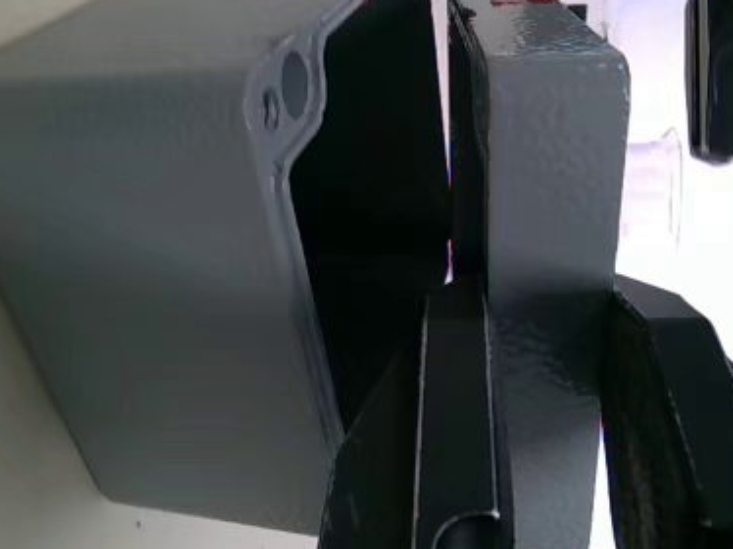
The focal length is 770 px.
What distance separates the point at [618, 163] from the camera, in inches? About 3.1 inches.
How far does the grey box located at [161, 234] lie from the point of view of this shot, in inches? 3.2 inches or so.
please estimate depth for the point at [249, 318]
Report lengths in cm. 8.6 centimetres from the camera.
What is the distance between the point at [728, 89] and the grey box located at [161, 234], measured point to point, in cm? Just about 8.7 centimetres.
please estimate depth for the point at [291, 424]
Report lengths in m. Maybe 0.095 metres.
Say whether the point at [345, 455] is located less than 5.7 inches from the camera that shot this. yes
